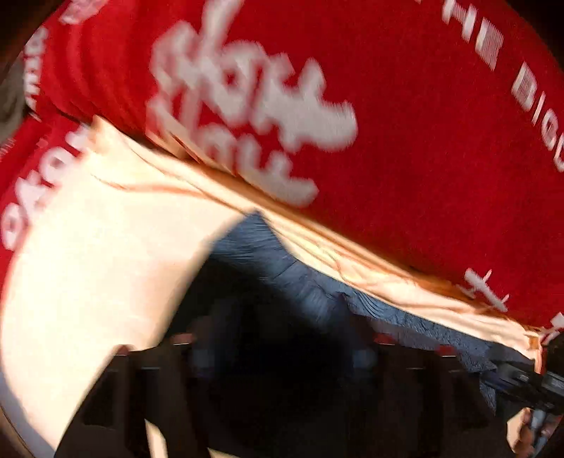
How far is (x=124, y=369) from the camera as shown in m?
0.054

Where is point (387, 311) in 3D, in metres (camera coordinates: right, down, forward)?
(0.119, 0.082, 0.218)

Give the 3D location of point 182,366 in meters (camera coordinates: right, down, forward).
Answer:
(-0.037, 0.047, 0.065)

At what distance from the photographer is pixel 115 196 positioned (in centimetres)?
25.7

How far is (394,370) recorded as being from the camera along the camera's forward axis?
0.200 ft

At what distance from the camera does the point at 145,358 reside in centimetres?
6.4

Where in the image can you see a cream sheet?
[88,247]

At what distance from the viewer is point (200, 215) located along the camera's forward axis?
0.257 meters

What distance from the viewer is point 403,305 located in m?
0.219

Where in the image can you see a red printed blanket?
(405, 148)

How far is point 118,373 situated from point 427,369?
0.115m

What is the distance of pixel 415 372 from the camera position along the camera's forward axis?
0.058 m

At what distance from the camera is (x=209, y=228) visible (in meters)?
0.252
